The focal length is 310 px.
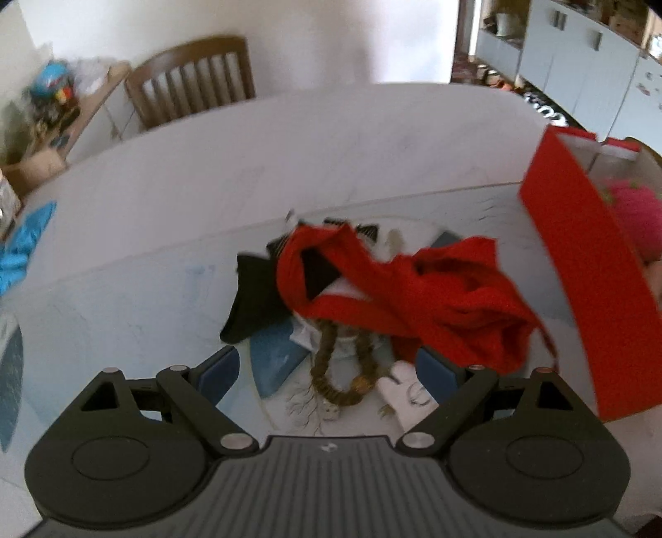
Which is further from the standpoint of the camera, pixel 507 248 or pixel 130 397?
pixel 507 248

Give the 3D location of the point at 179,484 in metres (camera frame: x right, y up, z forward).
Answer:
(-0.027, -0.038, 0.042)

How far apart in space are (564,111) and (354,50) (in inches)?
68.06

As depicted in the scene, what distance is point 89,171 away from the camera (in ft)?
1.403

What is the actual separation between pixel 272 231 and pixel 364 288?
0.394 ft

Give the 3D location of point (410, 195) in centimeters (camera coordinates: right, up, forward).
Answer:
(9.0, 8.7, 32.3)

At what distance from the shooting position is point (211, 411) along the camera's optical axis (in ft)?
0.229

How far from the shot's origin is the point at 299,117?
1.375ft

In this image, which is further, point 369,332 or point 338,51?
point 338,51

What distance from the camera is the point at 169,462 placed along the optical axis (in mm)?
48

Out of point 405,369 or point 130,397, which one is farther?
point 405,369

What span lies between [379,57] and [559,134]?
3.392ft

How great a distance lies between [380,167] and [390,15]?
0.971m

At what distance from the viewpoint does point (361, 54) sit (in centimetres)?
96.3

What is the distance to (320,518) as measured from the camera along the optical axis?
39 millimetres

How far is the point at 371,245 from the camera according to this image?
0.921 feet

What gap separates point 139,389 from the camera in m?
0.079

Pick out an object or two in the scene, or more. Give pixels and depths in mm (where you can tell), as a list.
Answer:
- crumpled red cloth (418, 290): 203 mm
- white tabletop (166, 232): 325 mm
- red-and-white cardboard box (579, 265): 216 mm
- braided cord (331, 373)
